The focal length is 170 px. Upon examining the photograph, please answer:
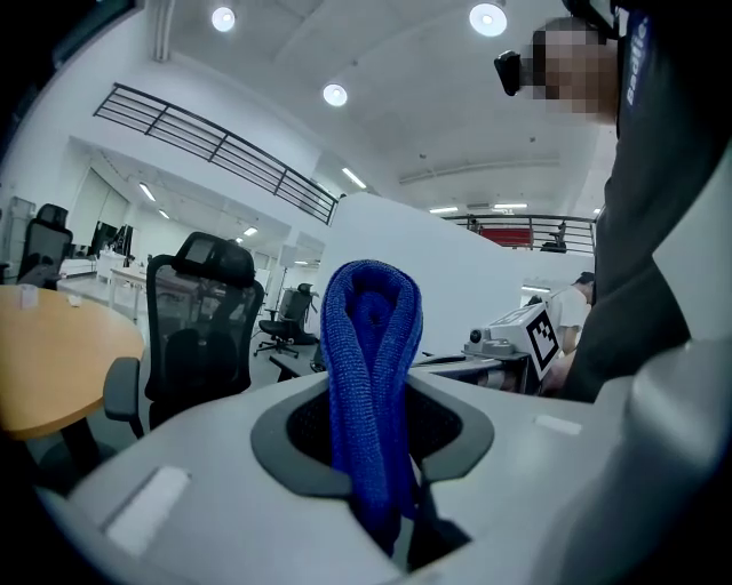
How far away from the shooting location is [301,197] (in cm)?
380.2

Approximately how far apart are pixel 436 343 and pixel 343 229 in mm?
3081

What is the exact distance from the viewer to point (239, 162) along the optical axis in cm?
256.5

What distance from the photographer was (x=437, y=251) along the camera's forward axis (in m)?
2.411

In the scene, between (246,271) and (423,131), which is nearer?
(246,271)

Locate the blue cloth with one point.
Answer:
[368, 376]

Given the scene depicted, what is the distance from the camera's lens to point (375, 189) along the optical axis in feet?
18.157

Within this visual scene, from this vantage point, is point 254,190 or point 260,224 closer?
point 254,190

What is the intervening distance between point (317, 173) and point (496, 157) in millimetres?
5733

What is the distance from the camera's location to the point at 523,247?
294.5 centimetres

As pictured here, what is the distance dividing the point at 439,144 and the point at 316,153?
3.626 m

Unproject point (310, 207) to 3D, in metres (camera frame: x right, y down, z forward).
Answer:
(-1.410, -1.896, 3.797)

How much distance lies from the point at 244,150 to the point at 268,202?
1.294m

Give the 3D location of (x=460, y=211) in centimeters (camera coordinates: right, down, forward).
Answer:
(383.4, -316.6, 649.5)

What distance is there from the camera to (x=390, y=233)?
3.002m

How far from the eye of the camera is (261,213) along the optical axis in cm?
309.3

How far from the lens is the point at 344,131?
156.16 inches
